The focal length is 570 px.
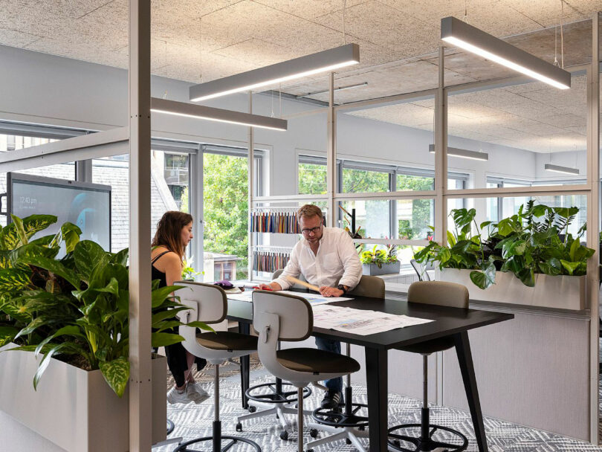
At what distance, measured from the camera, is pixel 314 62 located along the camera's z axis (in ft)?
10.6

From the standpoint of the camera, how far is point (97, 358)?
1.51 meters

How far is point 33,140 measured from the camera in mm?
4953

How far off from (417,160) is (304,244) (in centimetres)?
528

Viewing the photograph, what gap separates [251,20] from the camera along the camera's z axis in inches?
159

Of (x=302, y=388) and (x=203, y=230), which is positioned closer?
(x=302, y=388)

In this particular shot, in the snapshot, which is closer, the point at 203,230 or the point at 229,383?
the point at 229,383

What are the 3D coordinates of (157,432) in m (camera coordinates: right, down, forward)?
(-0.39, 0.56, 1.56)

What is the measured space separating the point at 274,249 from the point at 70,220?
363cm

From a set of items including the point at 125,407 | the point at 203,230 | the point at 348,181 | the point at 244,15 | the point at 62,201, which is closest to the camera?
the point at 125,407

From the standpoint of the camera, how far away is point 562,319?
3.50 m

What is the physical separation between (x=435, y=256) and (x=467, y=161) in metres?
6.72

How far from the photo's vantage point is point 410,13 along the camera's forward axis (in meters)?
3.92

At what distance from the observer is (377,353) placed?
97.8 inches

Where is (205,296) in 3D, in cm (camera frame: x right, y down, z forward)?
(-49, 37, 296)

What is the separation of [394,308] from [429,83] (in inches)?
139

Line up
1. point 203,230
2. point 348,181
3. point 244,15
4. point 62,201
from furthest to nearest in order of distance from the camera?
point 348,181 > point 203,230 > point 244,15 > point 62,201

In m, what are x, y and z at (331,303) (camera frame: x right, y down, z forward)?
(0.18, 0.46, 3.40)

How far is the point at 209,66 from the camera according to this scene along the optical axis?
520 centimetres

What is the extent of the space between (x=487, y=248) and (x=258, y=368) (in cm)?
229

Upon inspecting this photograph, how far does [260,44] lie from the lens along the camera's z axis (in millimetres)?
4594

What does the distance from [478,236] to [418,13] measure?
5.15 feet

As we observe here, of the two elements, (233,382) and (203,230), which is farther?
(203,230)
